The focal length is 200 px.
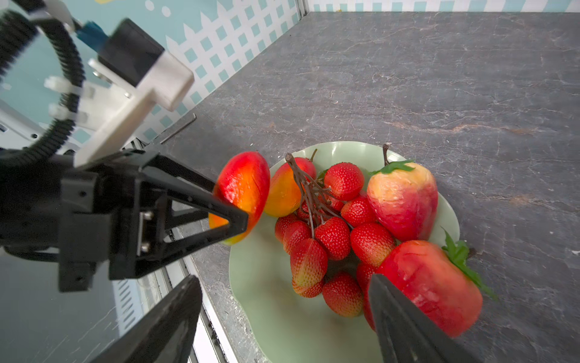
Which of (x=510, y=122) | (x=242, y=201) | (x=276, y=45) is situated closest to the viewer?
(x=242, y=201)

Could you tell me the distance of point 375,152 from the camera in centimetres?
24.8

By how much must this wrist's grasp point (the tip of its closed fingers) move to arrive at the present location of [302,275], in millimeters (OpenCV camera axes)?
(16, 35, 88)

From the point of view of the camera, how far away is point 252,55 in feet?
2.471

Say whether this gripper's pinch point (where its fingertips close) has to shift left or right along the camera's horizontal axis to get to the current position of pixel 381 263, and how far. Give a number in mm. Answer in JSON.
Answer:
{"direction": "right", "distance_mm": 81}

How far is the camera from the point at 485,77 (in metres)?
0.329

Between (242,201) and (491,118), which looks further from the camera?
(491,118)

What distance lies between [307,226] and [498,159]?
0.256 m

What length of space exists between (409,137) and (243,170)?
0.272m

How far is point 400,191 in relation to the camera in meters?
0.171

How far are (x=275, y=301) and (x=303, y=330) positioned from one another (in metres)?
0.040

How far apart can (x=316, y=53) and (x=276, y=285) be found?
0.539 m

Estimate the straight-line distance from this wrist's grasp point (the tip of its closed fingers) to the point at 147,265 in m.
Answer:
0.098

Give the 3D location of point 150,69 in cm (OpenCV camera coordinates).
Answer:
(-8.8, -6.4, 13.3)

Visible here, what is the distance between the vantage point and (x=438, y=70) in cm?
37.1

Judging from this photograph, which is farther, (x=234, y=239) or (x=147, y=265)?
(x=234, y=239)

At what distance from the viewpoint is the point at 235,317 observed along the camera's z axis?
0.251 metres

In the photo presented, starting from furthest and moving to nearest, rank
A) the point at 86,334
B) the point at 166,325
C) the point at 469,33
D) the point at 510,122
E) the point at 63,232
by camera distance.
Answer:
the point at 469,33 > the point at 86,334 > the point at 510,122 > the point at 63,232 > the point at 166,325

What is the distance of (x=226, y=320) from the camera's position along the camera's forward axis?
0.252m

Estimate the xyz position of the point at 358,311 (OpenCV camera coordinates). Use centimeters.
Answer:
(7.0, 12.3, 19.4)

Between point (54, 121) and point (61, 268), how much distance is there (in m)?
0.082

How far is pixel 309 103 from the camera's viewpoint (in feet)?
1.456

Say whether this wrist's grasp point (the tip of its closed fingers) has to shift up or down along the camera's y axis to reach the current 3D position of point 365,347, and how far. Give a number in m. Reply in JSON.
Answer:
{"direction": "down", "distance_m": 0.079}

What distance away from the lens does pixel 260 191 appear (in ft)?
0.581

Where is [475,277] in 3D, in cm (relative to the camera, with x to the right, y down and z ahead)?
(12.4, 6.4, 13.2)

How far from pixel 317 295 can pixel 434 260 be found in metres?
0.126

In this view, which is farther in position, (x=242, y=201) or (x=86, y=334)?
(x=86, y=334)
